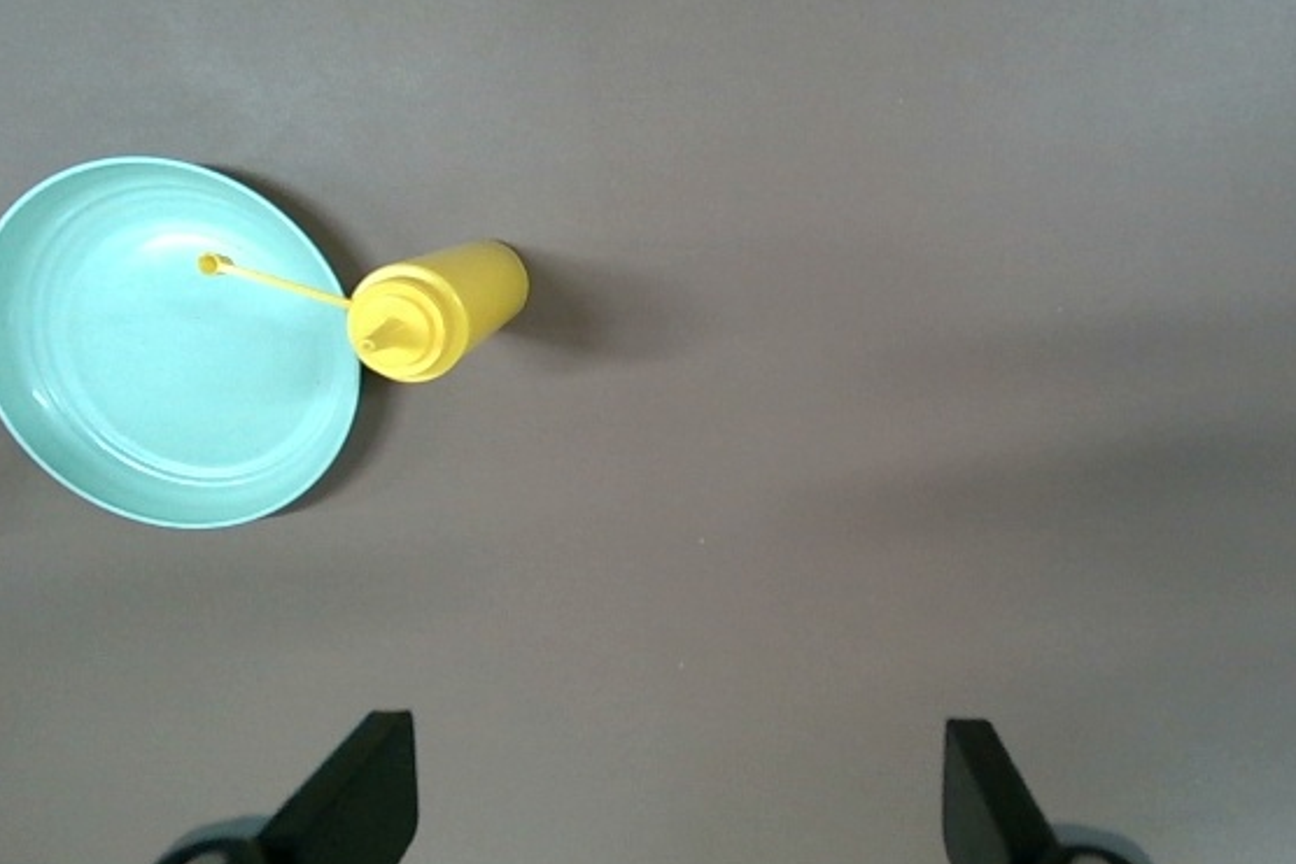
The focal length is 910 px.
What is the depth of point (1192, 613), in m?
0.552
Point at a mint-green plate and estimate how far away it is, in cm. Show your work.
Pixel: (178, 394)
Edges: (177, 164), (177, 527)
Size in pixels = 527 - 164 = 363 px
True size ≈ 19.6 cm
Depth = focal length × true size / size in pixels = 910 × 19.6 / 363 = 49.1 cm
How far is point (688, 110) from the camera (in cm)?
47.1
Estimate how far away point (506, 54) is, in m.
0.462
